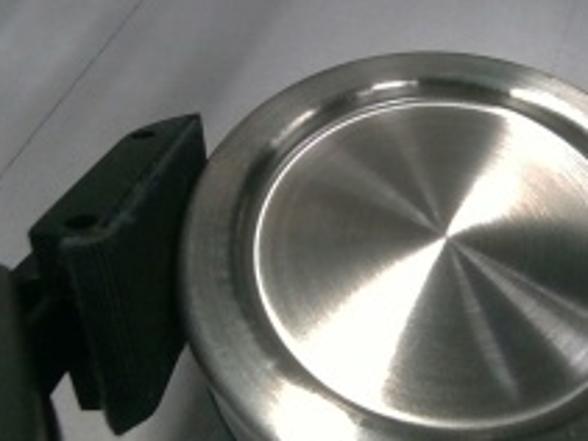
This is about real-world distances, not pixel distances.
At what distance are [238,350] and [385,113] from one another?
0.135 ft

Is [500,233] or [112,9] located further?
[112,9]

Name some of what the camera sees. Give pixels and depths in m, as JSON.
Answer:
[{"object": "round brushed-steel lid", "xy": [447, 283], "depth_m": 0.075}]

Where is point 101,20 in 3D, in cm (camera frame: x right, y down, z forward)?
(-4.2, -4.5, 14.3)

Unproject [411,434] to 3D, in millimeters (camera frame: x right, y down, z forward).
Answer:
(13, 24, 66)

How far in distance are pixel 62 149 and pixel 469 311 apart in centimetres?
9.0

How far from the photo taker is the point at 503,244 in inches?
3.03

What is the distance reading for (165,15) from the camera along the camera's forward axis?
0.467 ft

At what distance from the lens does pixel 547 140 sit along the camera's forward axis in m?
0.09

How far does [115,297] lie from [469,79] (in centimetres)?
6.0

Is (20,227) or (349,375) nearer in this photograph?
(349,375)

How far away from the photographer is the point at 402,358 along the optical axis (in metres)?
0.07

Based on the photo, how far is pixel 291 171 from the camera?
8.8cm

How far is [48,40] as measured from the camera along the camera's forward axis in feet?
0.46

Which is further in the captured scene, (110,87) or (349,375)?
(110,87)

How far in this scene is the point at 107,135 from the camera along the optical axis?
0.13m

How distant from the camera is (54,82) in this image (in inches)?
5.36

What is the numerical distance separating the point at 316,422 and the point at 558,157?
0.05 metres
